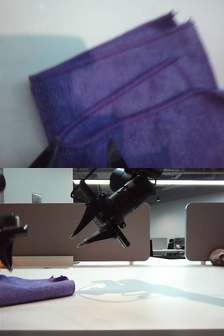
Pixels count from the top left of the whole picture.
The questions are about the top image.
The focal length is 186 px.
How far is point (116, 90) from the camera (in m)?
0.153
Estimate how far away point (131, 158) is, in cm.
14.5
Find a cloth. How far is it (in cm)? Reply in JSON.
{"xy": [139, 95], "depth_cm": 15.6}
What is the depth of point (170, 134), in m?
0.156
